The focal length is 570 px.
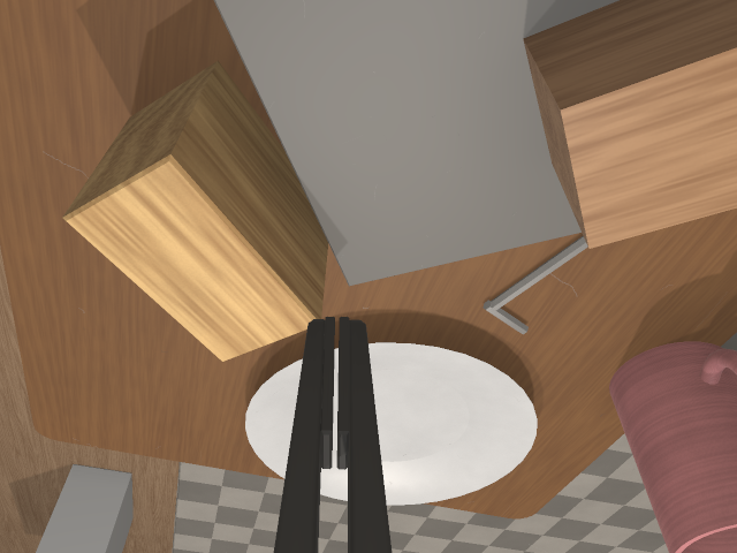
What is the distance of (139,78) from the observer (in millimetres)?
246

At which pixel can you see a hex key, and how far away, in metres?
(531,281), 0.318 metres

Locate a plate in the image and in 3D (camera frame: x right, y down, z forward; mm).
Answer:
[422, 423], at (38, 105, 414)

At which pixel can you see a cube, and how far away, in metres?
(659, 112), 0.155 metres

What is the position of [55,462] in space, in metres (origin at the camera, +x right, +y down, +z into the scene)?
(-1.132, 0.673, 2.014)

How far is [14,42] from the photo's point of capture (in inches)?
9.23

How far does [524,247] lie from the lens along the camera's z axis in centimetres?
30.9

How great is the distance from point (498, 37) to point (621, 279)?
0.182 meters

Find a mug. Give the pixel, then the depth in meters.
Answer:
(715, 453), 0.306 meters

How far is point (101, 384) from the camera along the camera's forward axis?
39.4 cm

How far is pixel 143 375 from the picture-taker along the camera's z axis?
387mm

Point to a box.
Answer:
(453, 119)

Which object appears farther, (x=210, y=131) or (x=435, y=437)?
(x=435, y=437)

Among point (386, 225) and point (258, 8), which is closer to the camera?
point (258, 8)

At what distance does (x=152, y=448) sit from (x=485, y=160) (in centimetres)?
36.4

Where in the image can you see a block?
(209, 218)

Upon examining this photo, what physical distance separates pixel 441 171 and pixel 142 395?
0.289m

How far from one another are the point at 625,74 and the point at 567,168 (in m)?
0.033

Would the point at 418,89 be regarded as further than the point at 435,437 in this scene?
No

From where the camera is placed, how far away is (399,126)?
0.702ft

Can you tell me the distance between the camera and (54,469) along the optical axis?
2048mm

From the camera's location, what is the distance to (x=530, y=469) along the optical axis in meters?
0.462

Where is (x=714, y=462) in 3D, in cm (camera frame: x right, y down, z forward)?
(17.7, 9.5, 30.3)
